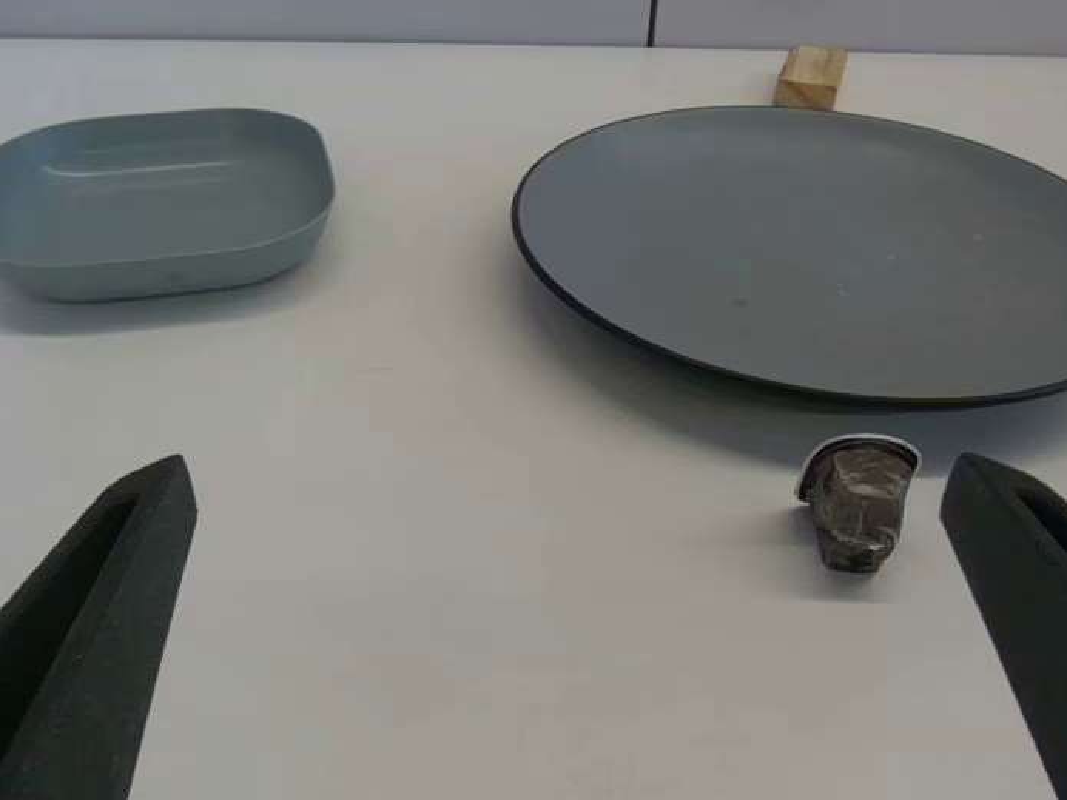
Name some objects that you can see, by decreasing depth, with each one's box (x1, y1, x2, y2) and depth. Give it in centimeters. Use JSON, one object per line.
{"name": "wooden block", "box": [774, 45, 850, 111], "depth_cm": 49.1}
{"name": "brown coffee capsule", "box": [796, 433, 921, 573], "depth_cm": 24.6}

